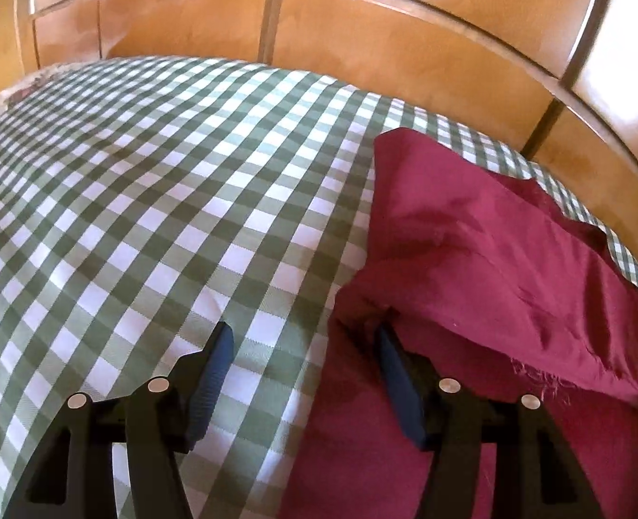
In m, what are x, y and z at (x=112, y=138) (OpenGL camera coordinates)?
(-0.172, 0.101, -0.187)

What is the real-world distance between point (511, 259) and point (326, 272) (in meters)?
0.12

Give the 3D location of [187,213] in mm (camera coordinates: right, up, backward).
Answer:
(-78, 27, -161)

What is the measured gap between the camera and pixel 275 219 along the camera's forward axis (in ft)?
0.56

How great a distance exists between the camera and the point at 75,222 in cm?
13.6

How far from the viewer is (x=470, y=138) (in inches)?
11.37

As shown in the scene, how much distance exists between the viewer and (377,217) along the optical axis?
0.17 m

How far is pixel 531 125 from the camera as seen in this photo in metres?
0.29

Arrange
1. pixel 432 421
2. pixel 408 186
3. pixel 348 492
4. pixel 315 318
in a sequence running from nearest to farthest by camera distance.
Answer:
1. pixel 432 421
2. pixel 348 492
3. pixel 315 318
4. pixel 408 186

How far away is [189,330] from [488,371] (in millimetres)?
153

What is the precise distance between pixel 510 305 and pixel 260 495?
5.48 inches

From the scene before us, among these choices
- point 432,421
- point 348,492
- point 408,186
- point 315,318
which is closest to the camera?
point 432,421

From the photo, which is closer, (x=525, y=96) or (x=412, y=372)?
(x=412, y=372)

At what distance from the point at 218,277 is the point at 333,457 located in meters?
0.10

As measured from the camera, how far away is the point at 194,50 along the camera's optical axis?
34.4 cm

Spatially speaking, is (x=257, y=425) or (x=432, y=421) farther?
(x=257, y=425)

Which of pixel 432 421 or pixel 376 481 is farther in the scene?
pixel 376 481

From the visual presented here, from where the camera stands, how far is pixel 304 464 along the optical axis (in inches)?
3.89

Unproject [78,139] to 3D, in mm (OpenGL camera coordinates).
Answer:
(-210, 105, -178)

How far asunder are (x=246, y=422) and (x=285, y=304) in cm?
6.0

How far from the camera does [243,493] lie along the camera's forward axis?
86 millimetres

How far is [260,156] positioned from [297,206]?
0.189 feet

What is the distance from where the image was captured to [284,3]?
27.2 centimetres
